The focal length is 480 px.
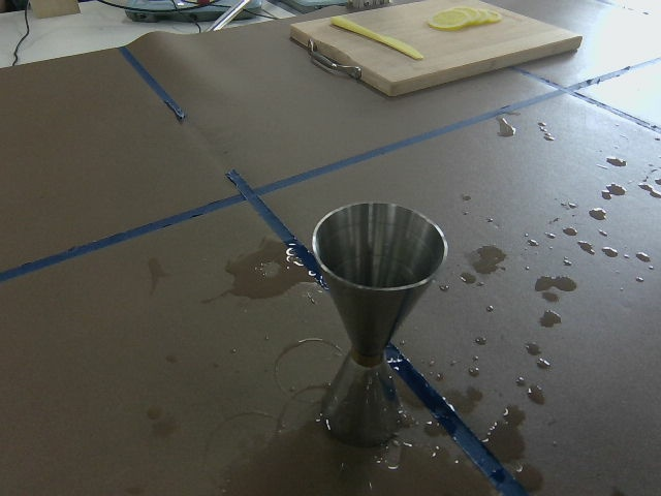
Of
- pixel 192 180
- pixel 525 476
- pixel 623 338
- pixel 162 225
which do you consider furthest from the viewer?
pixel 192 180

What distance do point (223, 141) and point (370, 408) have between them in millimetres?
313

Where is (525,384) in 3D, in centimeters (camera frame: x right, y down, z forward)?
(10.5, 7.3, 26.0)

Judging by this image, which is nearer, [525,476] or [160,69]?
[525,476]

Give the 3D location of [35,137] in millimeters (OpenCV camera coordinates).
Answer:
(-280, -107, 454)

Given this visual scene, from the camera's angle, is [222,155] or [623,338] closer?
[623,338]

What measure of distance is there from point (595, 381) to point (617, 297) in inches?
2.93

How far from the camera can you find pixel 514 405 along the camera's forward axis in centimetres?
25.1

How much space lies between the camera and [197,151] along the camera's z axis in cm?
43.8

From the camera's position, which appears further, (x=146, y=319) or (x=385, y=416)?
(x=146, y=319)

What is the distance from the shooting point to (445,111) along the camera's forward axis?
50.6 centimetres

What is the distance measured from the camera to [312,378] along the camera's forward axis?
26.2 cm

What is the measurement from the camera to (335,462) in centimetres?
22.8

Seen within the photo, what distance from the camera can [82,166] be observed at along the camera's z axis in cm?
41.7

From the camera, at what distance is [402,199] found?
38.6cm

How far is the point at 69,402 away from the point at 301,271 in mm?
152

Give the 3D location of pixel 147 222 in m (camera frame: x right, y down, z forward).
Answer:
(-0.138, -0.021, 0.361)

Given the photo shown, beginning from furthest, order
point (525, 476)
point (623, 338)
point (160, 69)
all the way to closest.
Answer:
point (160, 69) > point (623, 338) > point (525, 476)

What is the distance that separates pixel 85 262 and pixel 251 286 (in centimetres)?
11.8

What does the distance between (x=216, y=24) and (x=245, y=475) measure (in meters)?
0.930

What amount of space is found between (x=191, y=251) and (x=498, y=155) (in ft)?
0.937

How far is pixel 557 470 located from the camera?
8.88 inches

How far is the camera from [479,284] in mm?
317
